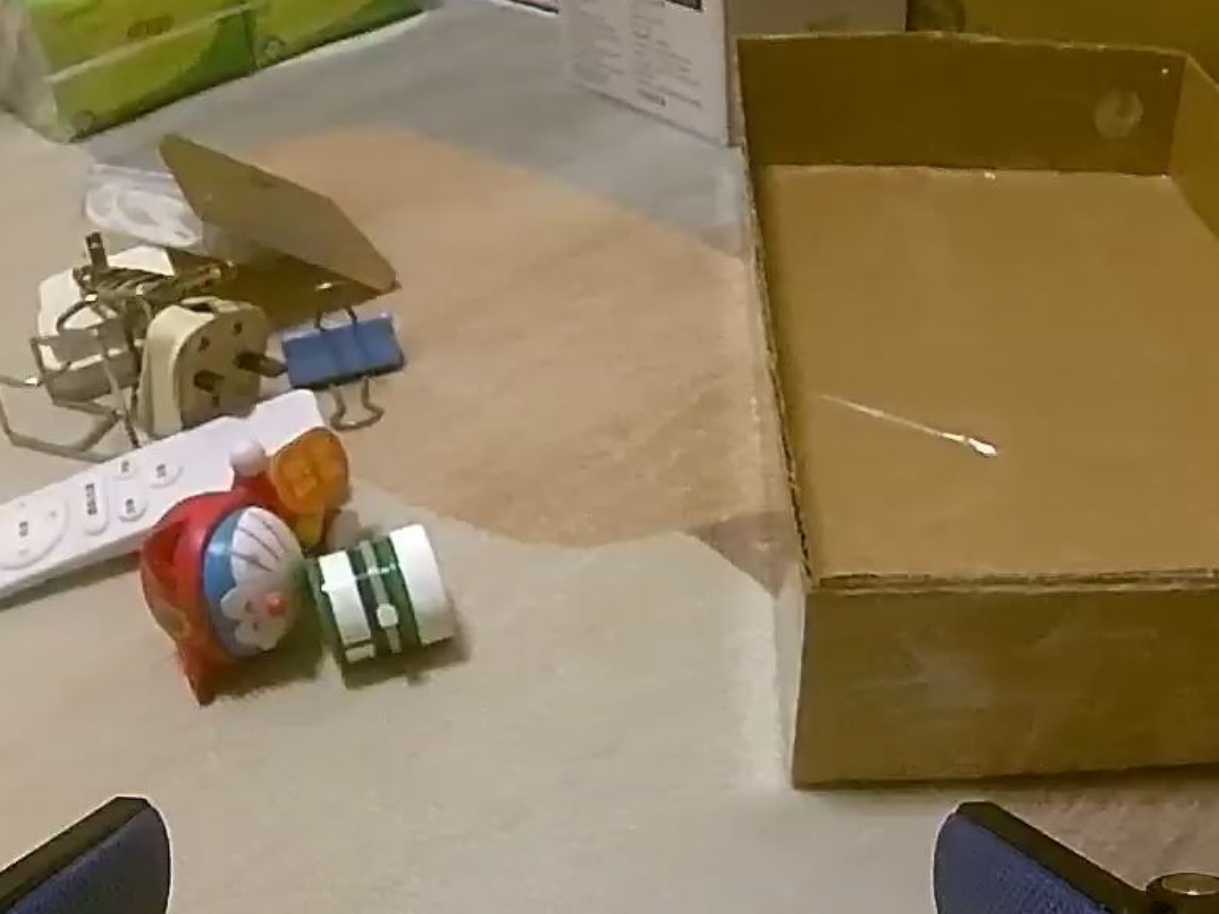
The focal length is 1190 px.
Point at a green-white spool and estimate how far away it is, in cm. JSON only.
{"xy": [385, 601], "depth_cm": 29.8}
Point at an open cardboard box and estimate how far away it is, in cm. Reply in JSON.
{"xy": [1078, 384], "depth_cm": 37.4}
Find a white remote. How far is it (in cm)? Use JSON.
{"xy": [113, 506], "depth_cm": 35.1}
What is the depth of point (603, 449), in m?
0.372
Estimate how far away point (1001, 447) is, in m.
0.354
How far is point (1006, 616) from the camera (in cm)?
22.7
